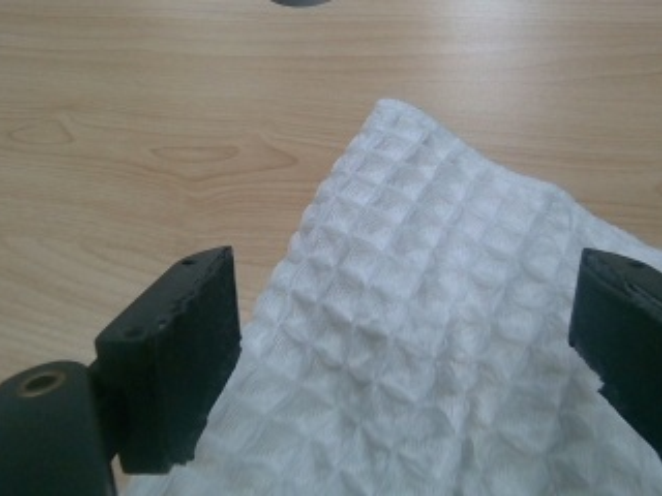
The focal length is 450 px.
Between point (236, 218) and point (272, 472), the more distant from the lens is point (236, 218).
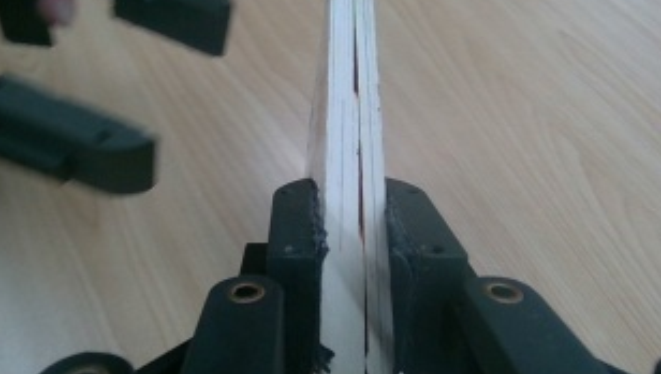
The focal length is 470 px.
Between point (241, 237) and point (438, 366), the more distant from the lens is point (241, 237).
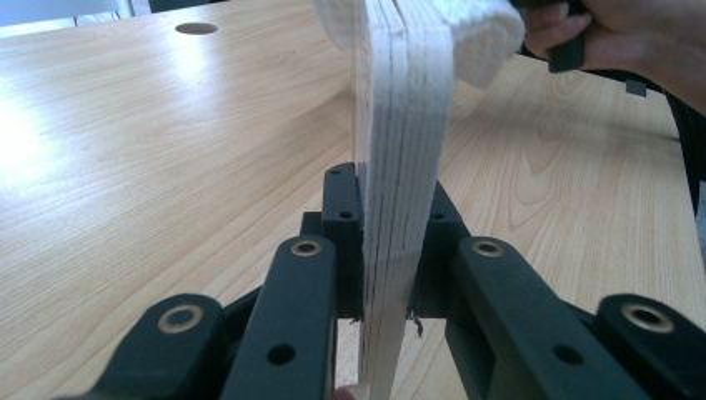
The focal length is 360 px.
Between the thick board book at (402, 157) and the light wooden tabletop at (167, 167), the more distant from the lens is the light wooden tabletop.
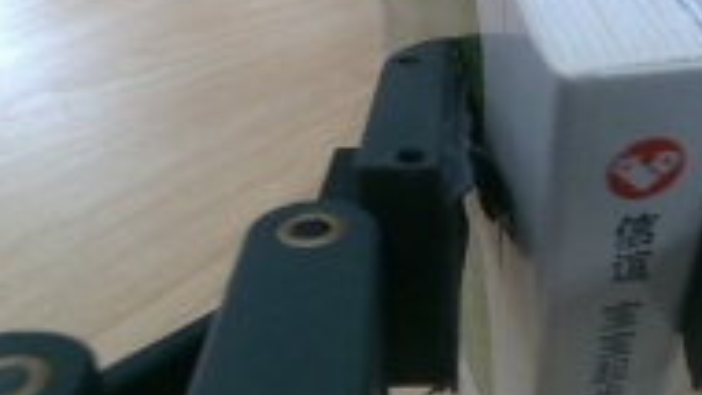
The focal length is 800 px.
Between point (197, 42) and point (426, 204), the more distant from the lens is point (197, 42).
